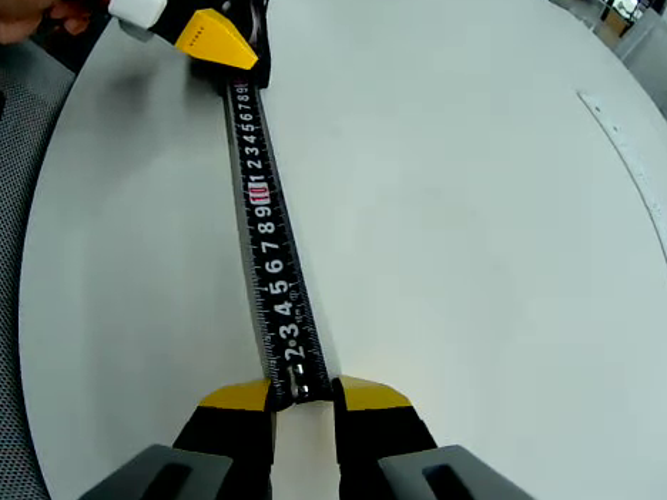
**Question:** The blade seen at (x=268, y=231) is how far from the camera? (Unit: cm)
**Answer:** 13.8 centimeters

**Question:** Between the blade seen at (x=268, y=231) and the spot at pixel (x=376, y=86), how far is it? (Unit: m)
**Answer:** 0.145 meters

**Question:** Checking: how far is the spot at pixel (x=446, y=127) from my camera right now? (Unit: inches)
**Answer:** 7.6 inches

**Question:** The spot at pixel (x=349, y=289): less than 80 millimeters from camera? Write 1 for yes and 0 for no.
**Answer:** 0

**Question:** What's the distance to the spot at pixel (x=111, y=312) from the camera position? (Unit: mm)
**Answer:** 128 millimeters

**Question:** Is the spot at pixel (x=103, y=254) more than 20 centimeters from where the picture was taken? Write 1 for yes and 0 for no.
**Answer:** 0

